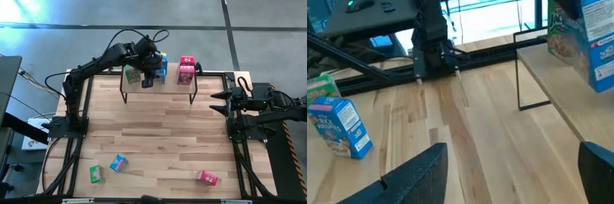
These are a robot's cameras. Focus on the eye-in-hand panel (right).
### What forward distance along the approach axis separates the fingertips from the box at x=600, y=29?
about 223 mm

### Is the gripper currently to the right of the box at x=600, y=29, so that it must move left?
no

